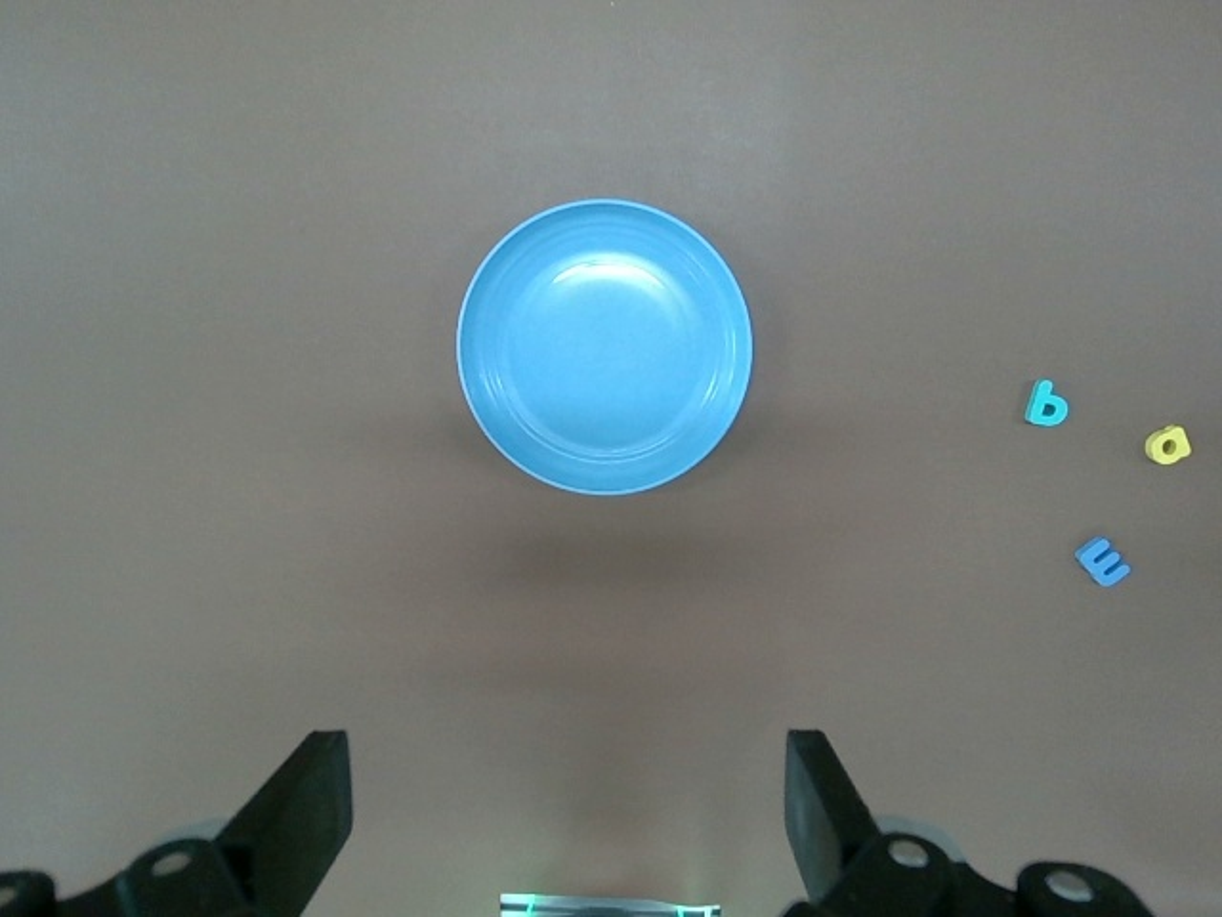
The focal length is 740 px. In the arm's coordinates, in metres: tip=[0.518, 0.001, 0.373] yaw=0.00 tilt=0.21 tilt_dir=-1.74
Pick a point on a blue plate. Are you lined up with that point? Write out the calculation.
Blue plate: pixel (604, 346)
Going straight down, the gripper lands at: (621, 399)
Offset right in the image: about -0.011 m
Offset up in the image: about 0.036 m
Image right, in the arm's axes = (cos(yaw), sin(yaw)) = (cos(0.00), sin(0.00)) = (1.000, 0.000)
Image up, in the arm's axes = (-sin(yaw), cos(yaw)) = (0.000, 1.000)
Move = offset right * image right + offset up * image up = -0.011 * (1.000, 0.000) + 0.036 * (0.000, 1.000) = (-0.011, 0.036) m
Target = tip + move = (0.518, 0.001) + (-0.011, 0.036) = (0.507, 0.037) m
Length of the move = sqrt((-0.011)^2 + 0.036^2) = 0.038 m
Lined up (within 0.02 m)? 0.038 >= 0.02, so no
